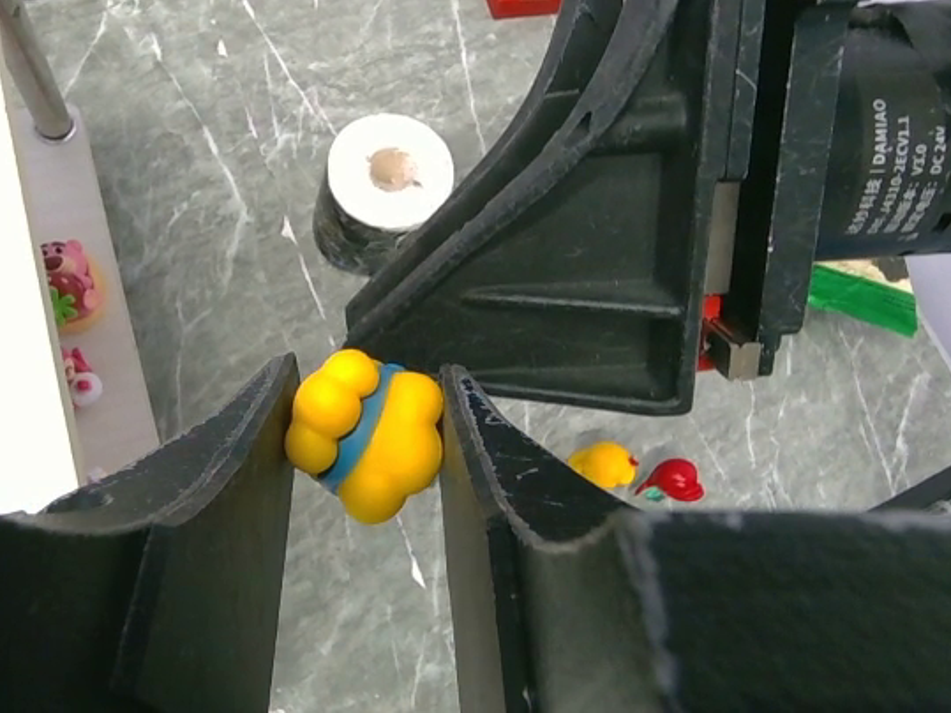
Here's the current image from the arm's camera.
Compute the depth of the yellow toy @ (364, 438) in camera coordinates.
~12.4 centimetres
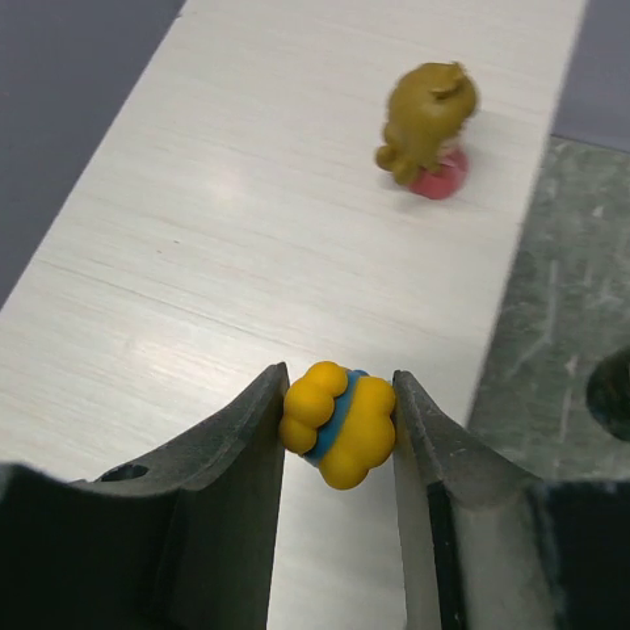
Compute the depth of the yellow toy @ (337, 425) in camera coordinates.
~12.5 centimetres
